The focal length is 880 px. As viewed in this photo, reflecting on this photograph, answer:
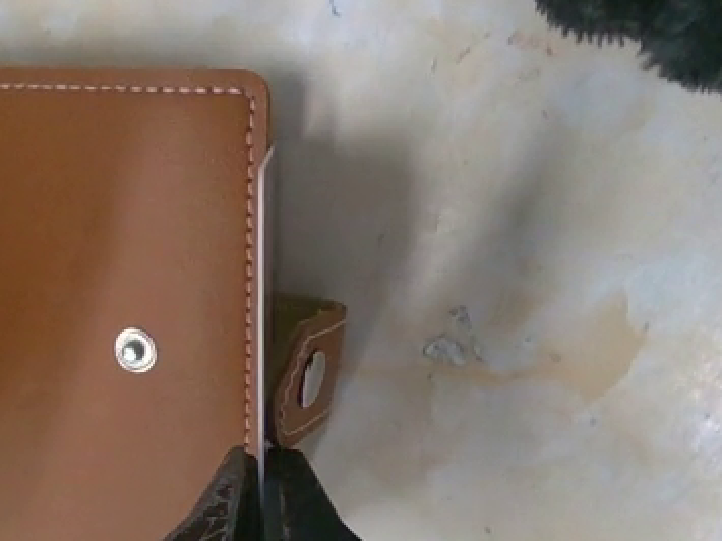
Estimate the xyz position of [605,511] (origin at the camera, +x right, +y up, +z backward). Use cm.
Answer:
(4.6, -4.6, -16.7)

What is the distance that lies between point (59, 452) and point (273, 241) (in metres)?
0.062

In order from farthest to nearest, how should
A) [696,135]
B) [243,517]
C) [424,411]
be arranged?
[424,411] → [696,135] → [243,517]

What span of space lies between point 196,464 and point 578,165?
0.089 m

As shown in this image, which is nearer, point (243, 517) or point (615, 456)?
point (243, 517)

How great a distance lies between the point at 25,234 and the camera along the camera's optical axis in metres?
0.169

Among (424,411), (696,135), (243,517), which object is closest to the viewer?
(243,517)

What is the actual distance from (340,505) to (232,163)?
0.075 metres

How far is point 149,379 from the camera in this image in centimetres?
16.6

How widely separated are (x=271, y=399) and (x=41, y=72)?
0.075 metres

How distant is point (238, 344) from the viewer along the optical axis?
0.159 meters

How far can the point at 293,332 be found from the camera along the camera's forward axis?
0.162m

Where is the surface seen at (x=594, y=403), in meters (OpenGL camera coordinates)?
(0.043, -0.025, -0.164)

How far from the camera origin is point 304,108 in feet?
0.549

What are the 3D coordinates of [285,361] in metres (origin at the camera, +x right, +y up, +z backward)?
(-0.014, -0.017, -0.159)

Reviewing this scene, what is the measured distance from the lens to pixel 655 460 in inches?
6.41

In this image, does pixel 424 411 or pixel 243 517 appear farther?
pixel 424 411

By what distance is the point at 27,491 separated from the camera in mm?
180

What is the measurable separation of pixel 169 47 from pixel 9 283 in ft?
0.186

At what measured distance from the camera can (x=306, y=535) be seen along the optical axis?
0.100 m

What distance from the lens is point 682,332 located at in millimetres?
158
